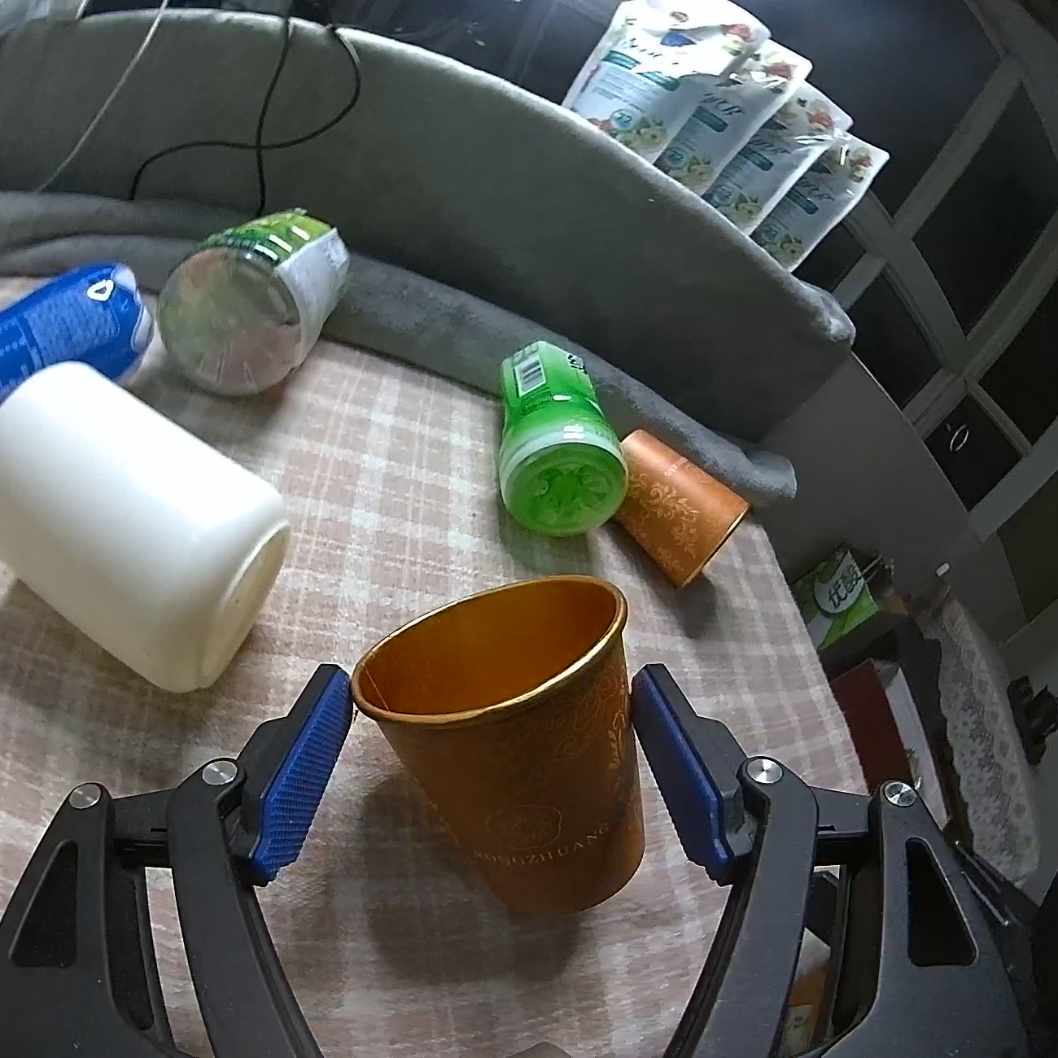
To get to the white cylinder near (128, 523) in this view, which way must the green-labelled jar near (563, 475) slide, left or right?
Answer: left
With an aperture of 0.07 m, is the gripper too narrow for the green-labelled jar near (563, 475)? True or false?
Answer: false
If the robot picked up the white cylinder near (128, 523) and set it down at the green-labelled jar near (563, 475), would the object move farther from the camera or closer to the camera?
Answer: farther
